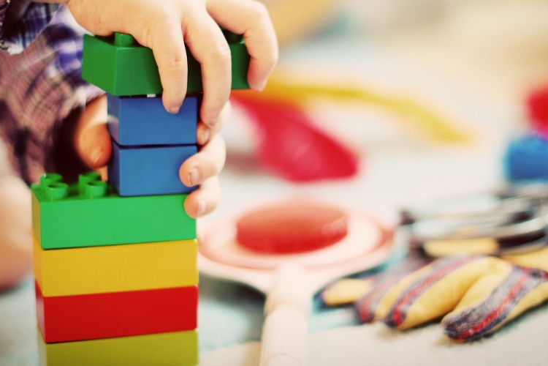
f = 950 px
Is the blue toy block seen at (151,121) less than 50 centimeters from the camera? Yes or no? yes
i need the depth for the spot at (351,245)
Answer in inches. It's roughly 19.5 inches from the lens.
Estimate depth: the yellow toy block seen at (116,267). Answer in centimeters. Depth: 37.3 centimeters.
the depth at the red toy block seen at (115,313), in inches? About 14.8 inches from the camera.
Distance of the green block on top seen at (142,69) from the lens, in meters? 0.354 meters or so.
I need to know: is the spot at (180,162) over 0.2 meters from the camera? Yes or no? yes
